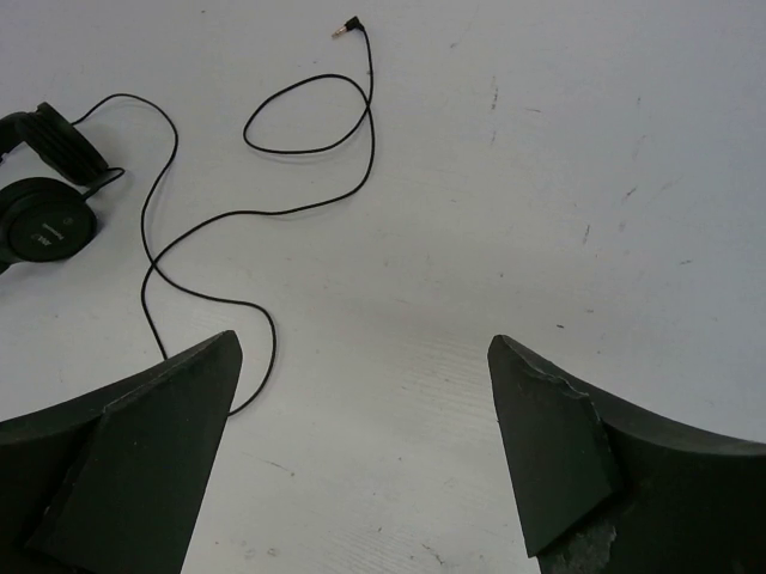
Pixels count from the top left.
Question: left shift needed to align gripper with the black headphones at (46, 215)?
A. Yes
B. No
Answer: A. Yes

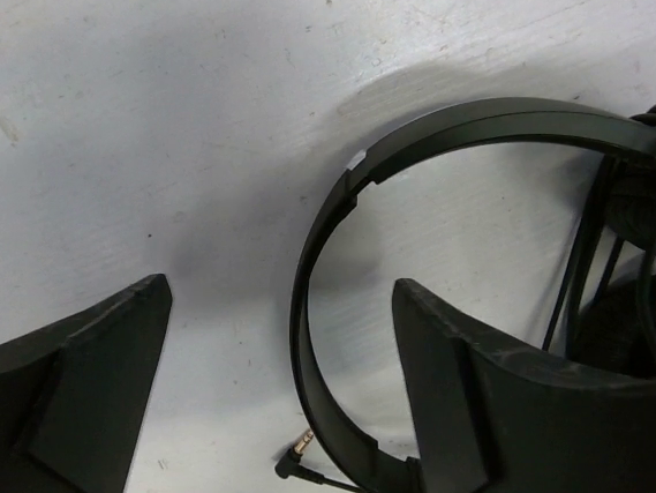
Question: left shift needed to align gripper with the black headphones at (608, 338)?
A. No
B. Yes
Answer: A. No

